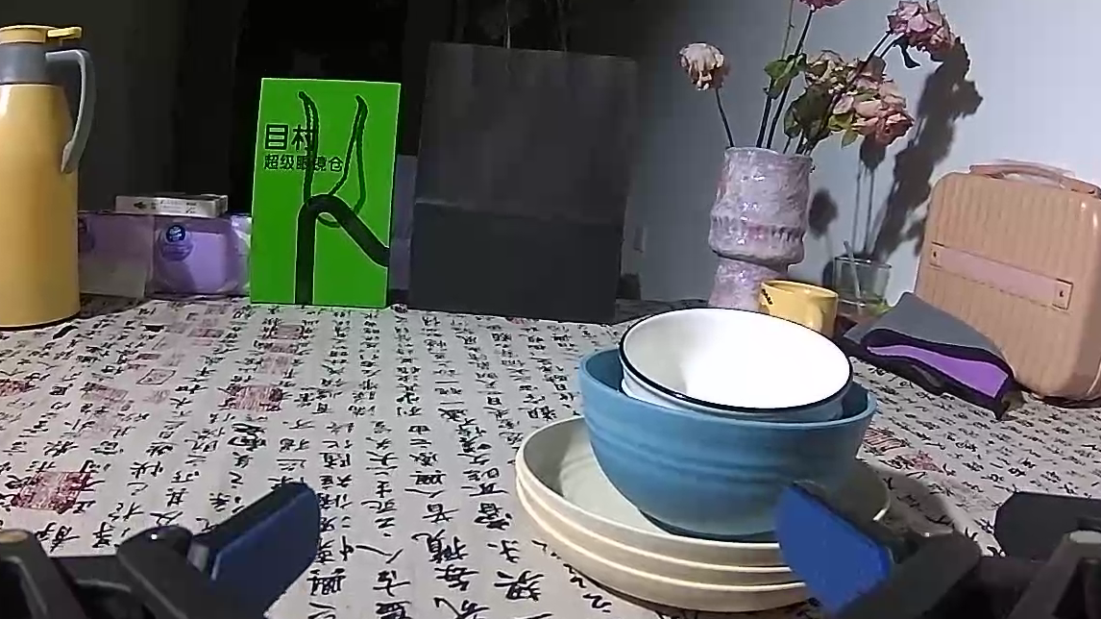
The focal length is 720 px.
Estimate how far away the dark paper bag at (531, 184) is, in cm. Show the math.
True size: about 26.2 cm
Opposite edges: (417, 172), (627, 195)
Apparent size = sqrt((627 - 417)^2 + (195 - 172)^2) = 211 px
Distance from the camera = focal length * true size / apparent size = 720 * 26.2 / 211 = 89.4 cm
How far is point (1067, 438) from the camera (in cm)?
58.9
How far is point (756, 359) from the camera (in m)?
0.389
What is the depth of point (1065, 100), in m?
0.790
